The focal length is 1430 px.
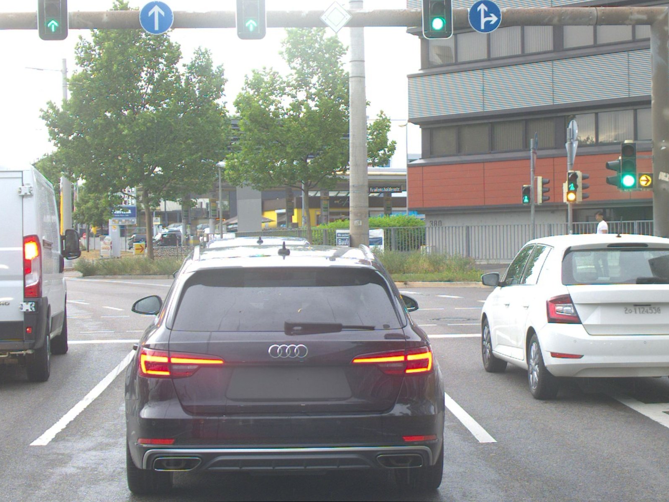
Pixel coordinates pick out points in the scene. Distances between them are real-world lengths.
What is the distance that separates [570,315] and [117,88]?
149 feet

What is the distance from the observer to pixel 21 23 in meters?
24.9

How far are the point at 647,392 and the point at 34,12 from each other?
16.0 meters

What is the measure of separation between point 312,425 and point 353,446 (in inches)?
9.7

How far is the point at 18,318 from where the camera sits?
45.1ft

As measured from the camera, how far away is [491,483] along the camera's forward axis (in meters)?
8.41

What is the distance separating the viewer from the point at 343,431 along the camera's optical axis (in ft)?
23.9

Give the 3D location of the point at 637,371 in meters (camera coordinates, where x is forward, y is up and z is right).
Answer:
(12.14, -1.01, 2.56)

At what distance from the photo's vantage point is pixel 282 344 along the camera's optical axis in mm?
7336

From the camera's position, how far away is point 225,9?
988 inches

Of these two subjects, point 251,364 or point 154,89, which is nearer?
point 251,364

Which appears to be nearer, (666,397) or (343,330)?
(343,330)

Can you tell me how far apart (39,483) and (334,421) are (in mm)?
2247

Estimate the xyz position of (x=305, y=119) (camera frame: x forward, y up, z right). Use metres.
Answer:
(48.54, 4.44, -0.97)

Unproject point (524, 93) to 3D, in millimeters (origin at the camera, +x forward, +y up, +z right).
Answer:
(60356, 6560, 7969)

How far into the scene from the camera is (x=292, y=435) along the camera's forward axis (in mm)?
7279

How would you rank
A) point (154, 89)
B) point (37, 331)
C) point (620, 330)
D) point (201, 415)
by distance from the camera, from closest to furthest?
point (201, 415), point (620, 330), point (37, 331), point (154, 89)

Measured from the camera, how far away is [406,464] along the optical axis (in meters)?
7.31

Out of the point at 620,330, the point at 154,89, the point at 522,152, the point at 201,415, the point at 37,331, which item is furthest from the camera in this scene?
the point at 522,152

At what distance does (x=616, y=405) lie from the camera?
12.2 m

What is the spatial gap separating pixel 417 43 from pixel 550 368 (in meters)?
13.4

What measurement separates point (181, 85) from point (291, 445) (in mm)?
50427
